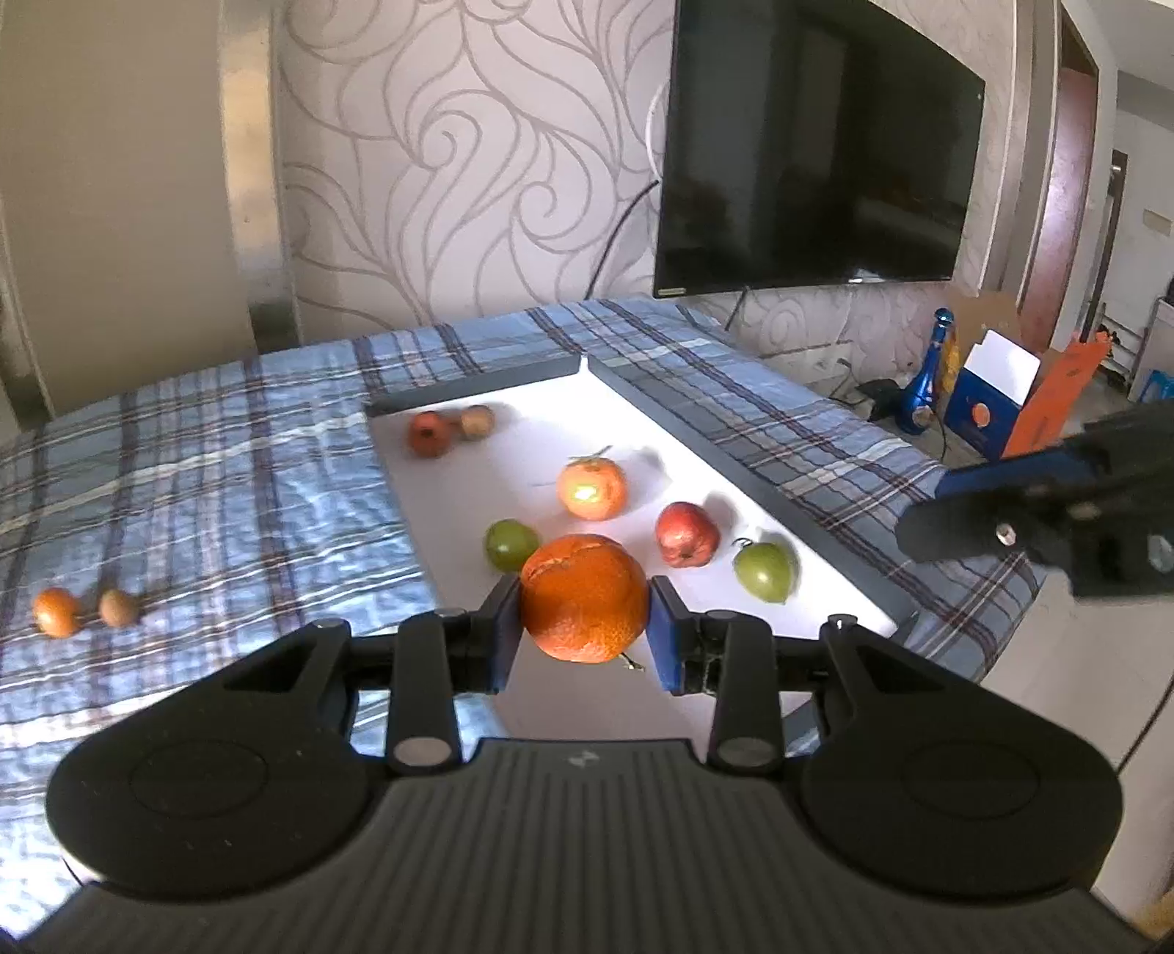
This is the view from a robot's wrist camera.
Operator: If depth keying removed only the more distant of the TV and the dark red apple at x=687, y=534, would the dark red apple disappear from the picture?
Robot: no
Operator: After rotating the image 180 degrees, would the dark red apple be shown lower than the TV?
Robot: no
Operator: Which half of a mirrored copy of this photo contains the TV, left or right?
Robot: left
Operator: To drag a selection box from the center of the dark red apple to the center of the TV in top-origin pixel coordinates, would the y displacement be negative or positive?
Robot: negative
